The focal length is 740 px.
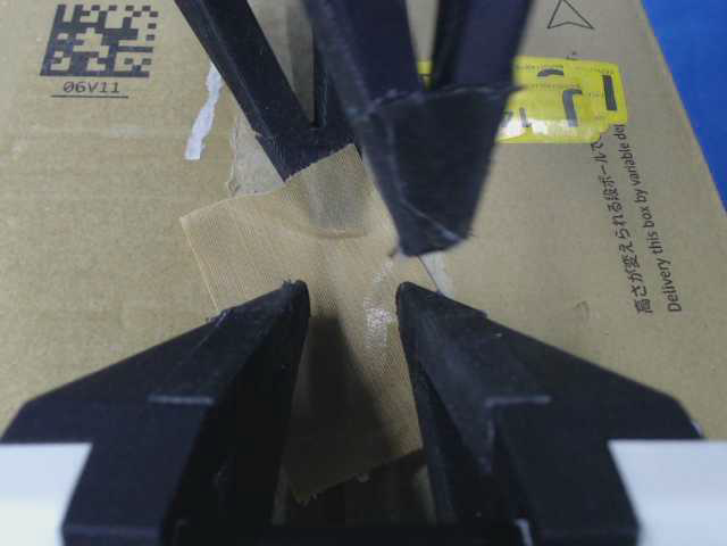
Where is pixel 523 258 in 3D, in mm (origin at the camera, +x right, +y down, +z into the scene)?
(40, -6, 180)

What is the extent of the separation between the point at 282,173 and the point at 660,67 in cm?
11.9

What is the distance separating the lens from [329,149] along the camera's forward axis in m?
0.18

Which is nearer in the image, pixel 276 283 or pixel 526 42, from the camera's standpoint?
pixel 276 283

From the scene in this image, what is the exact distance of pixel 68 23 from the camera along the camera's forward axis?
0.706 ft

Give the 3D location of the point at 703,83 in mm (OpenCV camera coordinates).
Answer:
(171, -99, 366)

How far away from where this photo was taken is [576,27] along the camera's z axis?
0.22 m

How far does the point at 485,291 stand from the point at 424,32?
86 millimetres

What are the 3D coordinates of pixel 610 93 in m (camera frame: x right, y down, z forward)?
(0.072, -0.054, 0.210)

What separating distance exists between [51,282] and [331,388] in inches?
2.76

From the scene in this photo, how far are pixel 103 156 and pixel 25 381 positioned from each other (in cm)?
6.3

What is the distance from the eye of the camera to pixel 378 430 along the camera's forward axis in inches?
6.27

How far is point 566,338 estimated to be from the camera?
16.9cm

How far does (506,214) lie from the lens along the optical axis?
18.6 cm

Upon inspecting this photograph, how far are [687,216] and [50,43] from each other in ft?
0.60

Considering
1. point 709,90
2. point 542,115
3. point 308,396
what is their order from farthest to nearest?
point 709,90 → point 542,115 → point 308,396

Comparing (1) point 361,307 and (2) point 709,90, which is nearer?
(1) point 361,307

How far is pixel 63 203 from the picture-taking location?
18.4cm

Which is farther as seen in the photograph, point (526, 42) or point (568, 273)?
point (526, 42)

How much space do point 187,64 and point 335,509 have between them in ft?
0.42

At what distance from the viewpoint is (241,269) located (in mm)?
173

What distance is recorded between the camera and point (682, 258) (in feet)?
0.60

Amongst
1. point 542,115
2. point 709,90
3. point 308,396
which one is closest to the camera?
point 308,396
